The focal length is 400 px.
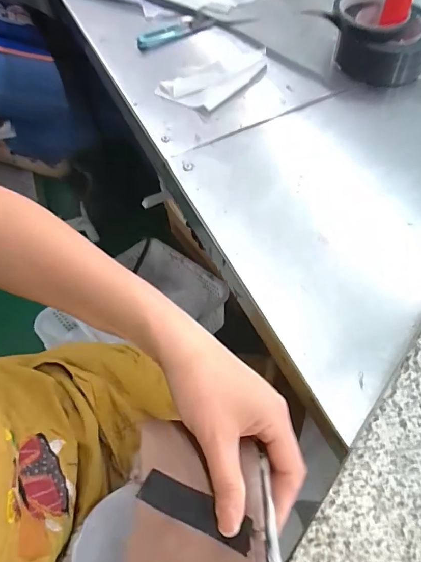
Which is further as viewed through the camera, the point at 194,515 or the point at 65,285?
the point at 65,285

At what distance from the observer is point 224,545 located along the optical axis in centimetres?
23.5

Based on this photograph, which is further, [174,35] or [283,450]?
[174,35]

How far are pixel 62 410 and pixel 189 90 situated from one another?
395 millimetres

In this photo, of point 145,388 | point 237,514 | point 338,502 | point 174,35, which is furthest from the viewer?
point 174,35

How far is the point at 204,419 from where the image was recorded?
0.795 feet

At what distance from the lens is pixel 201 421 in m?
0.24

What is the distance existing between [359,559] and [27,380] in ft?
0.96

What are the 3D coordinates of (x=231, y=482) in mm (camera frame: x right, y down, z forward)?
(14, 117, 235)

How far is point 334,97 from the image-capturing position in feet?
1.59

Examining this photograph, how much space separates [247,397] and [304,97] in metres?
0.40

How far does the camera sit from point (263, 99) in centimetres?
48.1

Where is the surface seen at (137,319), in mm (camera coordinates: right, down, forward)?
(-44, 23, 252)

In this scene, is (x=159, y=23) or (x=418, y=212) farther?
(x=159, y=23)

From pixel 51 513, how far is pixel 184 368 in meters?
0.13

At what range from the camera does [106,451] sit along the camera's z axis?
360 millimetres

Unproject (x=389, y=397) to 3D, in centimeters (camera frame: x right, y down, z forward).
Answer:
(13.6, 8.8, 29.0)

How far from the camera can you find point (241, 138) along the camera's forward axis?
18.10 inches

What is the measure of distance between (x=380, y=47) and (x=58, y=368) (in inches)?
20.30

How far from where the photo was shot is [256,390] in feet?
0.79

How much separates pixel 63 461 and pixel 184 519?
0.11 meters

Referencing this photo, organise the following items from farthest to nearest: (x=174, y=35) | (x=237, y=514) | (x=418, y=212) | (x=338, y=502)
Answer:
(x=174, y=35) > (x=418, y=212) > (x=338, y=502) > (x=237, y=514)

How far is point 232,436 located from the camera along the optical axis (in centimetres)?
23.8
